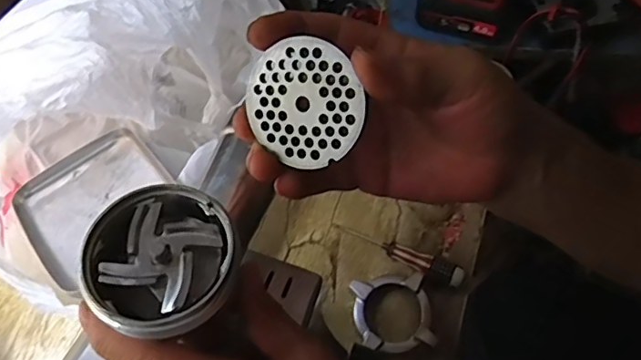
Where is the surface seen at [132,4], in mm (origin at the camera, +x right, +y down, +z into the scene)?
(-180, -169, 517)

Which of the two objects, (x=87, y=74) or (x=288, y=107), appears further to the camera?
(x=87, y=74)

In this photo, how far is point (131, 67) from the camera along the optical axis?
0.499 metres

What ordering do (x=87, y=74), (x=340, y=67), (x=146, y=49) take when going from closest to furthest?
(x=340, y=67)
(x=87, y=74)
(x=146, y=49)

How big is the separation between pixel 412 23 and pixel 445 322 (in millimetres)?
413

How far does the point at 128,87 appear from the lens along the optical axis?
0.495 m

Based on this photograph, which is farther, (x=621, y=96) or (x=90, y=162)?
(x=621, y=96)

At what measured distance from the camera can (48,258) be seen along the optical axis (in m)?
0.536

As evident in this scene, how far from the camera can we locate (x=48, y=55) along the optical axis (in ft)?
1.612

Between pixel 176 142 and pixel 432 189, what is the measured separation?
0.416 metres

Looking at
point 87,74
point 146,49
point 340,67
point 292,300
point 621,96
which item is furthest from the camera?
point 621,96

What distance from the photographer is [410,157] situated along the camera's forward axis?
0.295m

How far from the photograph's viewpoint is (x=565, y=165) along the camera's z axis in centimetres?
31.6

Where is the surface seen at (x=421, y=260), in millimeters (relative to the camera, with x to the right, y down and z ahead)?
(104, 83, 552)

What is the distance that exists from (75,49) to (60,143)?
8.15 inches

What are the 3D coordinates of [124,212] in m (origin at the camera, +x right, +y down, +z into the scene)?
(-0.092, 0.015, 0.253)

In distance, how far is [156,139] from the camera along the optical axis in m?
0.644

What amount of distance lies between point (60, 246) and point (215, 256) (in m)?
0.396

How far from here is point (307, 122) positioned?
0.827ft

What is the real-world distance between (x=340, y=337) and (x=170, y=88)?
375mm

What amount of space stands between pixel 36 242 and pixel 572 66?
688 millimetres

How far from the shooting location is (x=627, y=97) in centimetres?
101.6

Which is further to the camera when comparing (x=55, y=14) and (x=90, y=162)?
(x=90, y=162)
